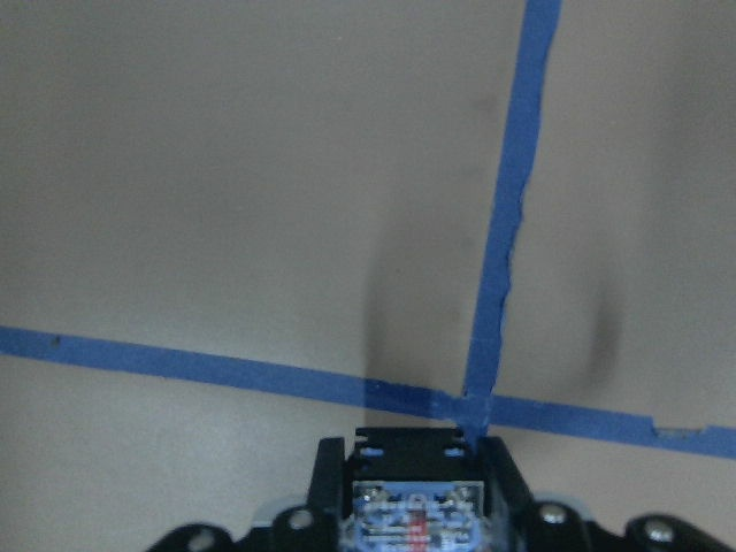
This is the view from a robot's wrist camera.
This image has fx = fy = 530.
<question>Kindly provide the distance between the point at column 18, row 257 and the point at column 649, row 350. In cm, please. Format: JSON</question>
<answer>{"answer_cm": 20.7}</answer>
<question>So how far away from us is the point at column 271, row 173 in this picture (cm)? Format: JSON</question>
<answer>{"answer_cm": 16.9}</answer>
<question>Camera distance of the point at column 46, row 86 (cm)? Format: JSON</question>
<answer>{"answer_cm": 17.2}</answer>
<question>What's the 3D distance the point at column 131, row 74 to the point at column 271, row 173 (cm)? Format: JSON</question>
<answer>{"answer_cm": 5.5}</answer>
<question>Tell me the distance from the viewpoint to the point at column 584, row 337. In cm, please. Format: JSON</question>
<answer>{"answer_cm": 16.7}</answer>
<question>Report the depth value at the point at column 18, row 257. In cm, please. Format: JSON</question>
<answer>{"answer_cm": 17.9}</answer>
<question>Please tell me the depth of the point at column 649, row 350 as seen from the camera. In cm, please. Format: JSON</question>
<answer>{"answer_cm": 16.6}</answer>
